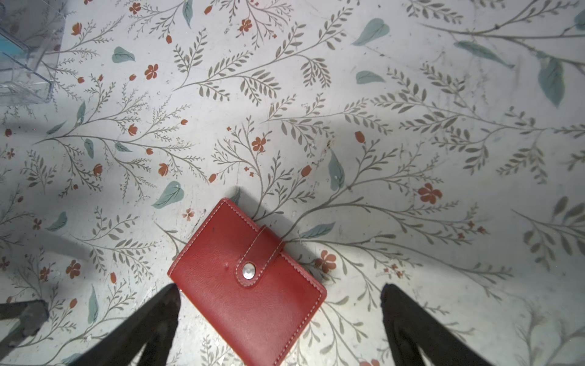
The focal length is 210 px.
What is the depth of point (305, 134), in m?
0.175
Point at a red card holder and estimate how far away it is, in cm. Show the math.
Position in the image: (259, 311)
Edges: (198, 229), (296, 339)
Span in the image = √((296 - 198)² + (339 - 229)²) = 147 px
True span ≈ 10.2 cm
Depth = focal length × true span / span in the image = 210 × 10.2 / 147 = 14.6 cm
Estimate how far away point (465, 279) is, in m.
0.141
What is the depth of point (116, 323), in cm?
18.5
